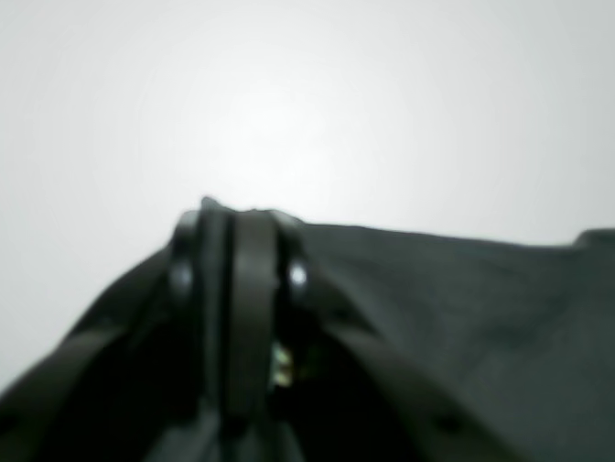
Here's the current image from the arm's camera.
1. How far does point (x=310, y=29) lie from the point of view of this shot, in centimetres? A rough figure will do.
15
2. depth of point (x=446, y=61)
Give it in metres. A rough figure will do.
0.16
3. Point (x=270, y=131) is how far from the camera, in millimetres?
149
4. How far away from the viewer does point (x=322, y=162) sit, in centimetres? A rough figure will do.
15
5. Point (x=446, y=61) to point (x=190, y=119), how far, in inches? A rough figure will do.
3
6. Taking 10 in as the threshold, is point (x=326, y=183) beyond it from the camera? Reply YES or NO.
NO
